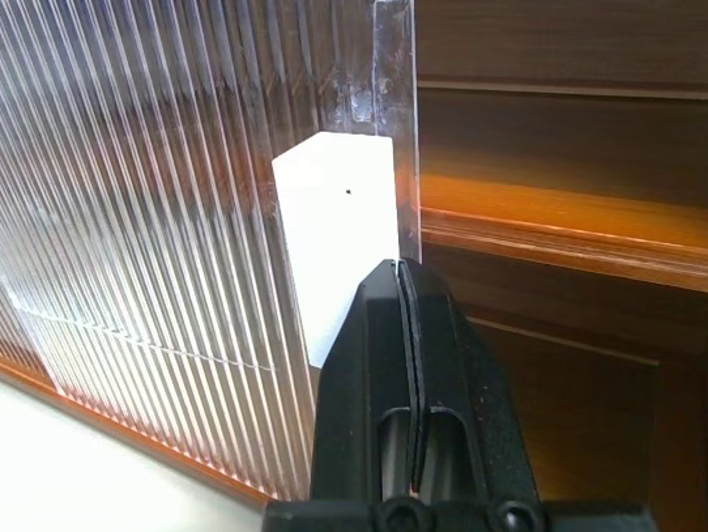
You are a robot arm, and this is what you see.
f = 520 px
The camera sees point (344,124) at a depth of 10.4 cm.
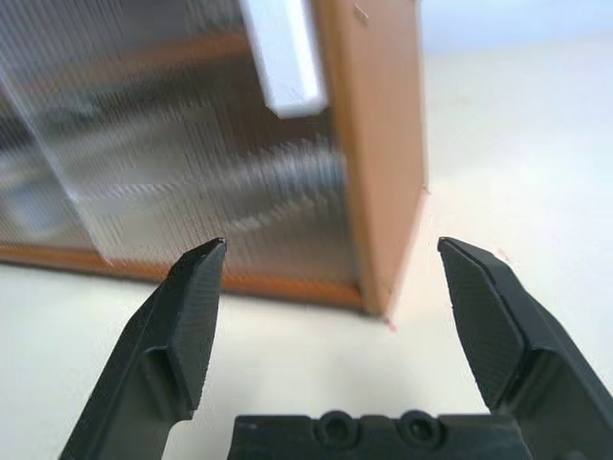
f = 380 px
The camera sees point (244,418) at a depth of 6.3 cm.
